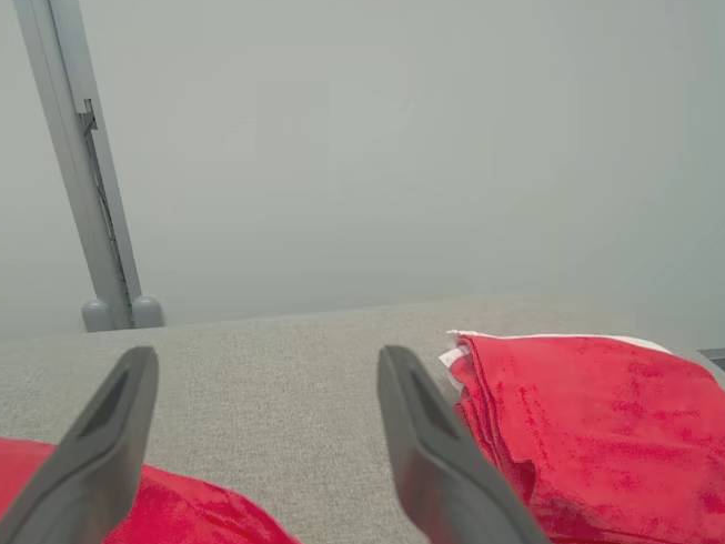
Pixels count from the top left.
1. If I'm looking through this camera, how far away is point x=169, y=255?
71.0 centimetres.
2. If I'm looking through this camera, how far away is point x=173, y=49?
60.5 centimetres.
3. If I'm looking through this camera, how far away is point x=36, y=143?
61.7 centimetres.
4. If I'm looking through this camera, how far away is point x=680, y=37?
71.1 centimetres.
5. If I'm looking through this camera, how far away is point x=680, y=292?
87.7 centimetres.
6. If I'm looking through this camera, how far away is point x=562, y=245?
80.9 centimetres.
